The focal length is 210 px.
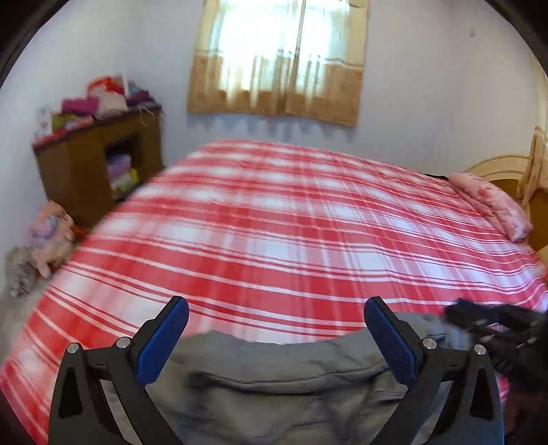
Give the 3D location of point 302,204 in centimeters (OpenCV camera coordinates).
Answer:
(6.2, -7.5, 49.8)

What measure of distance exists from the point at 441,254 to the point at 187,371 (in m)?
0.55

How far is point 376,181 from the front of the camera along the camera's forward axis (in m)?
0.75

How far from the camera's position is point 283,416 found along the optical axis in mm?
142

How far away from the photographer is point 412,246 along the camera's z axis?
412mm

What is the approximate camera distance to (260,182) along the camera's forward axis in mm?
577

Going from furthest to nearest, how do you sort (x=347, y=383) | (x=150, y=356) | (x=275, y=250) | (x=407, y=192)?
1. (x=407, y=192)
2. (x=275, y=250)
3. (x=347, y=383)
4. (x=150, y=356)

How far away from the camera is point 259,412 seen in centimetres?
14.2

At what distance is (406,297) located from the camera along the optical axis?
29.0cm

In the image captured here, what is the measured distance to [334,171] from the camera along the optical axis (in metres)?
0.76

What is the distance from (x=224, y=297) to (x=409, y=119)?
2.19 metres

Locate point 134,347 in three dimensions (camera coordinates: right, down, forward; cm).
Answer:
(-5.5, 4.3, 6.0)

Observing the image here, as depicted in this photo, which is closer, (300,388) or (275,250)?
(300,388)

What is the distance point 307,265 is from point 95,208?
1.51 m

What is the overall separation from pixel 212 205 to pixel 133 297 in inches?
10.62

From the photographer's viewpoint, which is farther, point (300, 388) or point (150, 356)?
point (300, 388)

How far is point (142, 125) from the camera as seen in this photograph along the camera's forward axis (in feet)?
4.53

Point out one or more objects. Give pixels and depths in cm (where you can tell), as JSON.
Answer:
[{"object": "pink pillow", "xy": [493, 208]}, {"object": "bed", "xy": [290, 232], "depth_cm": 40.1}]
